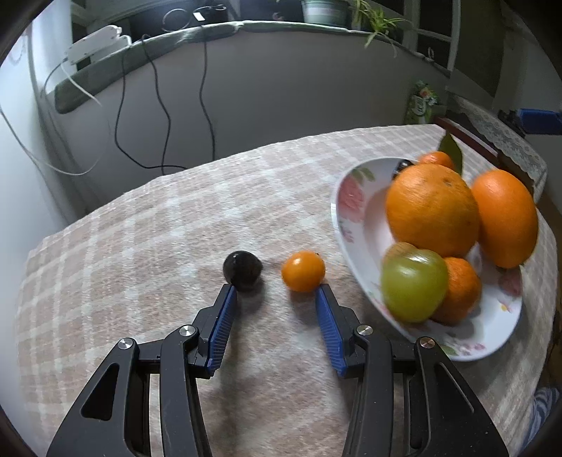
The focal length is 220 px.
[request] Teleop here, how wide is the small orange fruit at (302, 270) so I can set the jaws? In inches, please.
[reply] 0.9 inches.
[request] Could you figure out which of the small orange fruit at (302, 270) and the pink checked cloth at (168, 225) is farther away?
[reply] The pink checked cloth.
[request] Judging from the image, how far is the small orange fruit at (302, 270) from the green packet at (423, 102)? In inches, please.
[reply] 36.5 inches.
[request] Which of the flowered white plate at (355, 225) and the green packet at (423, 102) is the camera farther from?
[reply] The green packet.
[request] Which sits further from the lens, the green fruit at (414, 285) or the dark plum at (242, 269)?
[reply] The dark plum.
